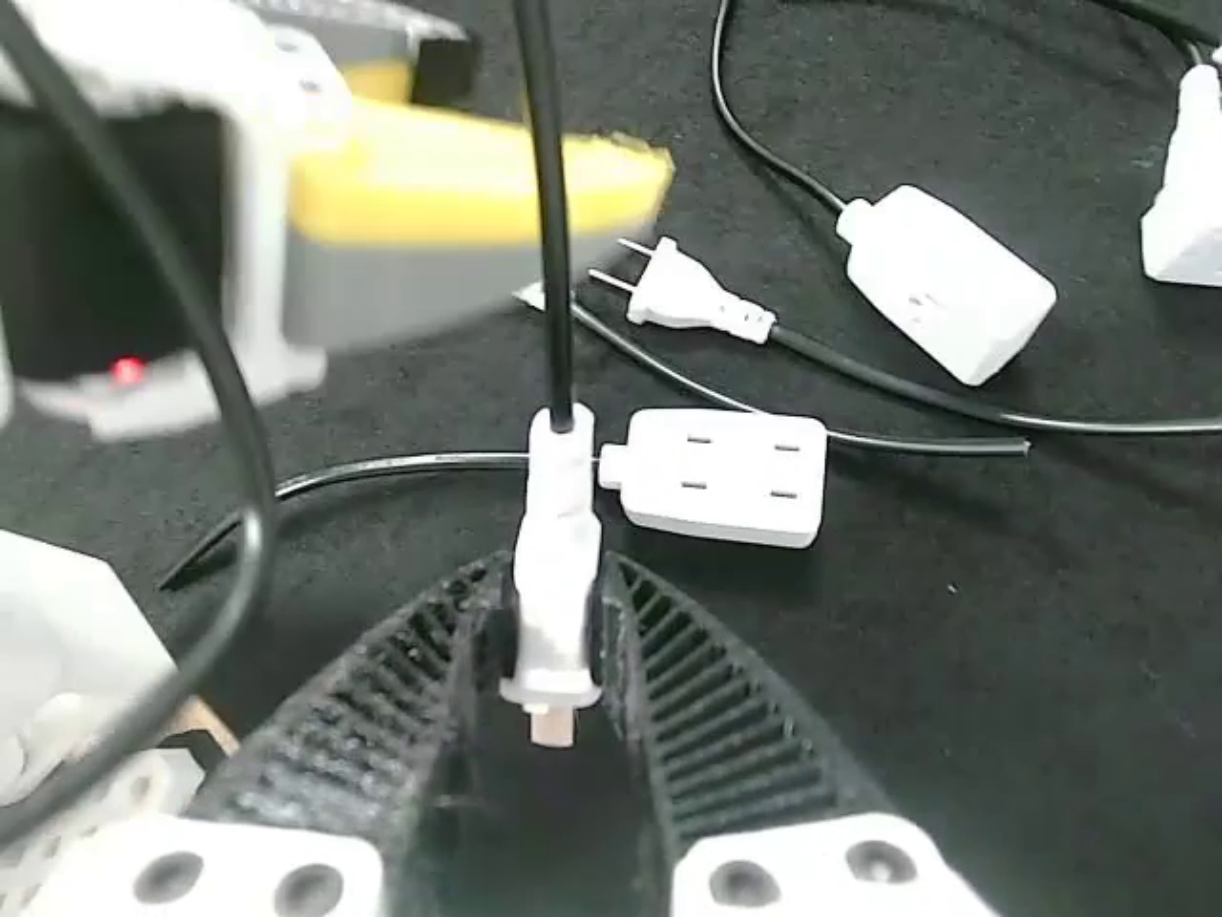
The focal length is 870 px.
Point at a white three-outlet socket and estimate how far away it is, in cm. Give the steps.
Location: (720, 476)
Edges: (705, 538), (719, 409)
Span in pixels = √((719 − 705)² + (538 − 409)²) = 130 px
True span ≈ 3.2 cm
Distance = focal length × true span ÷ span in pixels = 870 × 3.2 ÷ 130 = 21.4 cm
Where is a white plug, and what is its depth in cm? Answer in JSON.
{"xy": [556, 526], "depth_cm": 12.7}
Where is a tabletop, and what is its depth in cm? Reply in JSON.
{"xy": [1068, 669], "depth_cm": 20.9}
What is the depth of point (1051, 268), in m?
0.237
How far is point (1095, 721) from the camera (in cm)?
20.5
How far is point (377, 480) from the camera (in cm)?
24.1
